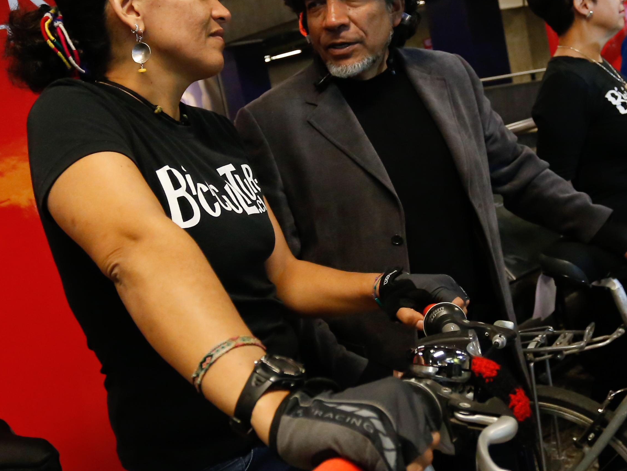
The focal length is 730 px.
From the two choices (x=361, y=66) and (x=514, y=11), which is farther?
(x=514, y=11)

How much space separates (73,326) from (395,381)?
1521 mm

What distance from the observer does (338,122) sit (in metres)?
1.64

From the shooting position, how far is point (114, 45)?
1.22 m

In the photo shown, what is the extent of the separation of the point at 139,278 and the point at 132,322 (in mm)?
216

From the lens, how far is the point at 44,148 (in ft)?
3.39

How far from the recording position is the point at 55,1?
48.8 inches

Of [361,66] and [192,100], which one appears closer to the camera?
[361,66]

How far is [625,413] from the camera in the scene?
1.85 metres

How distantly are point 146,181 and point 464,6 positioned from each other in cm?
1112

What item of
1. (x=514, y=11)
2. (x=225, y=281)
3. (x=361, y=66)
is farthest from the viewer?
(x=514, y=11)

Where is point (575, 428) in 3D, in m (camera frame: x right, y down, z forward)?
(0.73, 0.53, 1.99)

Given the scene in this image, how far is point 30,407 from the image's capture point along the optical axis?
6.92 feet

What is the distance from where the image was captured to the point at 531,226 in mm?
2684

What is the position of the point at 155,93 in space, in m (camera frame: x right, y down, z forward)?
(-0.26, -0.24, 1.24)

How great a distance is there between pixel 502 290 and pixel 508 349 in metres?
0.15

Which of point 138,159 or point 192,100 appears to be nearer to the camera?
point 138,159

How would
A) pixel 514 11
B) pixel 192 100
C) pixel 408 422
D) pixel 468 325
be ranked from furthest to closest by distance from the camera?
1. pixel 514 11
2. pixel 192 100
3. pixel 468 325
4. pixel 408 422

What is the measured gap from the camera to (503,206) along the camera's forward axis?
9.07 ft

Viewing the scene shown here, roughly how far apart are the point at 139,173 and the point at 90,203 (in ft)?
0.26

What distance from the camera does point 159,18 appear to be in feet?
3.92

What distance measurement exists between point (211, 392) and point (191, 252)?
0.63 ft

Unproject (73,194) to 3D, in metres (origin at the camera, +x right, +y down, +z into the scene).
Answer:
(-0.31, -0.06, 1.00)
